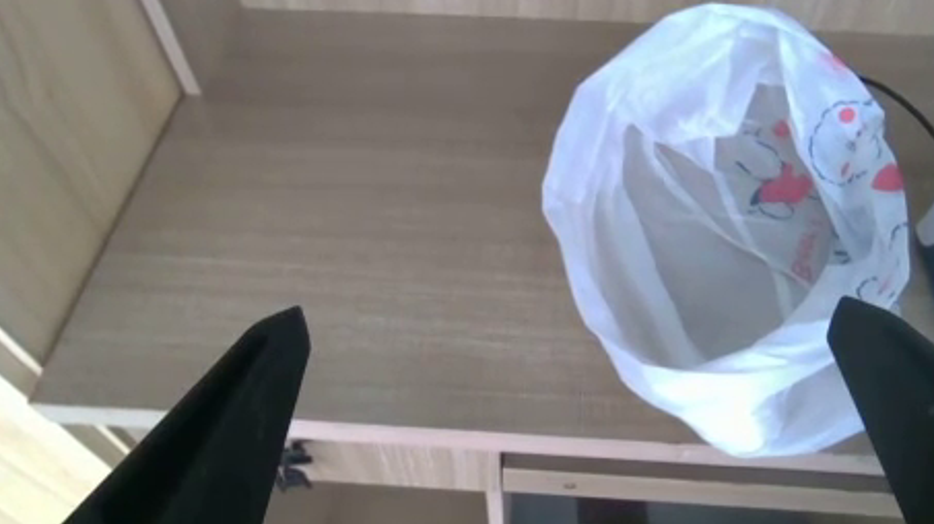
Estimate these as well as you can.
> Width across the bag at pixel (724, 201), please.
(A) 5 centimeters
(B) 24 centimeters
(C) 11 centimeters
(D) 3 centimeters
B
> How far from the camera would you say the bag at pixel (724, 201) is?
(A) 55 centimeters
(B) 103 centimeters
A
